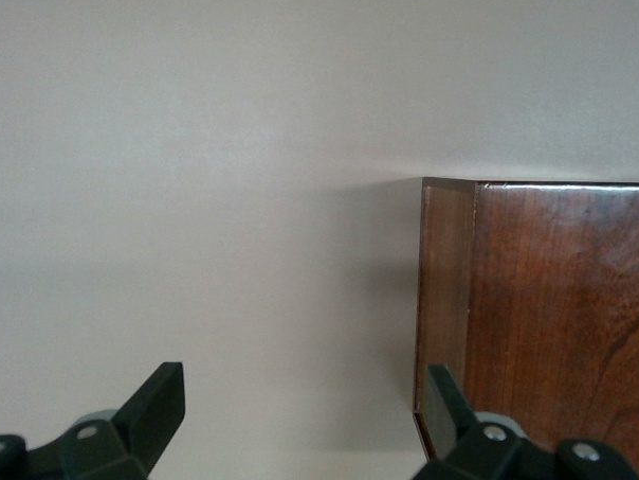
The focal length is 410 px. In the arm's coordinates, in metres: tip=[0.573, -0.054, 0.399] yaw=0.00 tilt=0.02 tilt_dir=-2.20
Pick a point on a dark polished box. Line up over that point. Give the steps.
Dark polished box: at (549, 321)
Spot straight below the gripper: (327, 243)
Error right in the picture ≈ 0.201 m
Error up in the picture ≈ -0.043 m
Picture right, in the arm's axes = (cos(yaw), sin(yaw)) = (cos(0.00), sin(0.00)) = (1.000, 0.000)
Picture up, in the arm's axes = (-sin(yaw), cos(yaw)) = (0.000, 1.000)
Move = error right × picture right + error up × picture up = 0.201 × (1.000, 0.000) + (-0.043) × (0.000, 1.000) = (0.201, -0.043) m
Target = tip + move = (0.573, -0.054) + (0.201, -0.043) = (0.774, -0.097) m
Length of the move = √(0.201² + (-0.043)²) = 0.206 m
Lined up already (within 0.02 m)? 0.206 ≥ 0.02, so no
